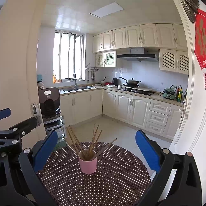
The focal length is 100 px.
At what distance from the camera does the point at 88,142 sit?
0.584 m

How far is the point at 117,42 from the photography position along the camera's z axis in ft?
6.363

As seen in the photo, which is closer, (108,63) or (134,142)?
(134,142)

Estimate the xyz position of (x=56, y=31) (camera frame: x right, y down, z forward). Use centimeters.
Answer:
(-107.8, -172.8, 166.0)

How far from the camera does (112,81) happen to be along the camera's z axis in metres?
2.631

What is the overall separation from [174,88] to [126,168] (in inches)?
75.33

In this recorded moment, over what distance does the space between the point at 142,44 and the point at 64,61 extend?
1.814 meters

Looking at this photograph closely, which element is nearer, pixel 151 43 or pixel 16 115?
pixel 16 115

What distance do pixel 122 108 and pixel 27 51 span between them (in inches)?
77.96

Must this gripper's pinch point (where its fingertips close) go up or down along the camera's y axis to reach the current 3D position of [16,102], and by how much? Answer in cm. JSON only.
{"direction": "up", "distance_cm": 4.1}

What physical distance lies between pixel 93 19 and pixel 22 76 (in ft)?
6.333

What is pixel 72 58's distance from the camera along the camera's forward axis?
7.395 ft

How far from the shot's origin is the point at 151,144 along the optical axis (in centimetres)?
7.9

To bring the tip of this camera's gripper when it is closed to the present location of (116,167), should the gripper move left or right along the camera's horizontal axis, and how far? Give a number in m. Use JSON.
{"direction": "right", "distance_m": 0.079}

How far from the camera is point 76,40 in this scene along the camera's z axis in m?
2.188

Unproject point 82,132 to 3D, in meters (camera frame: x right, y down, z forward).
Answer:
(-0.383, 0.565, 1.791)

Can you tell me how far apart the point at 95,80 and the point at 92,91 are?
2.763ft

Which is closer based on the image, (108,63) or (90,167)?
(90,167)

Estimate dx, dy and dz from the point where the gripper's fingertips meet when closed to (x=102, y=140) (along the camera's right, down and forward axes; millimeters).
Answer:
(1, 602, 1480)

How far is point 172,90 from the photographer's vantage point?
4.606 ft

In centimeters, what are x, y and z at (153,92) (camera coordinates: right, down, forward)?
(114.7, -23.7, 199.2)

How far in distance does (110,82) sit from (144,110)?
1.428 meters

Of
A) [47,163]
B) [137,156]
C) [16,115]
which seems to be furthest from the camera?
[137,156]

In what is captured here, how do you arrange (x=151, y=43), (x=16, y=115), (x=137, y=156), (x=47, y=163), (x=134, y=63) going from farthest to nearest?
(x=134, y=63), (x=151, y=43), (x=137, y=156), (x=47, y=163), (x=16, y=115)

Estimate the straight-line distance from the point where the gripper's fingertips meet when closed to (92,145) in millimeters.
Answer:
273

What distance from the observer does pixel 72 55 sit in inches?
87.42

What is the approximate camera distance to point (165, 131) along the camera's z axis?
1481 mm
